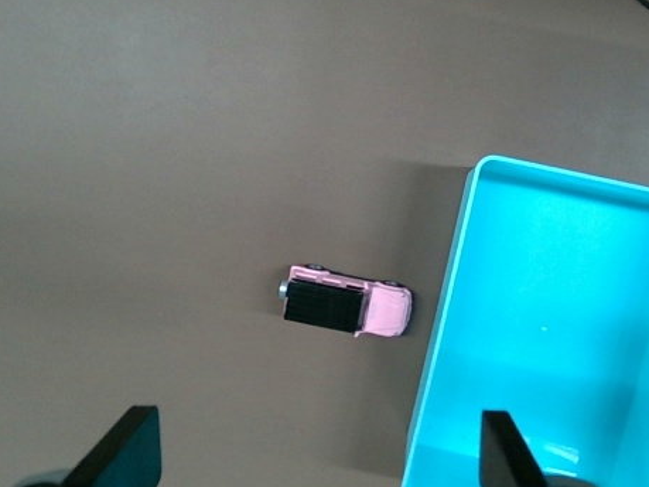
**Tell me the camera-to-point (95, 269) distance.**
approximately 58 centimeters

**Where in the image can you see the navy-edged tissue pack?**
I can't find the navy-edged tissue pack in this picture.

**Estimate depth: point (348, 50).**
approximately 53 centimeters

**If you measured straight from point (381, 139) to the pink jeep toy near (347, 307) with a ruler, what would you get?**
approximately 17 centimeters

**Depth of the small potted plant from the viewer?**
I can't see the small potted plant here.

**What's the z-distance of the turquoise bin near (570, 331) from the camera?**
approximately 54 centimeters

